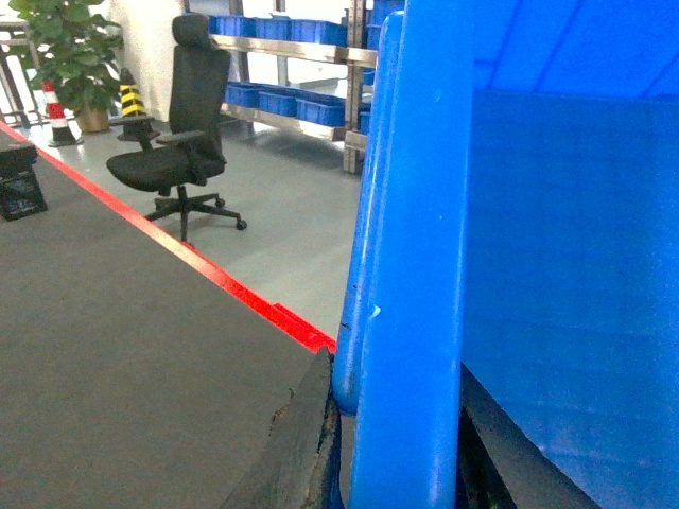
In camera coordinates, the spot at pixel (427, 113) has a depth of 8.0 cm.
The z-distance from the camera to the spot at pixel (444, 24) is 8.9 cm.
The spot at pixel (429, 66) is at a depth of 8.5 cm.
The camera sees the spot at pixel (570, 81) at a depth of 24.4 cm.
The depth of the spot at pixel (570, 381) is 22.0 cm.
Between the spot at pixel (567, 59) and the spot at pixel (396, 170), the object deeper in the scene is the spot at pixel (567, 59).
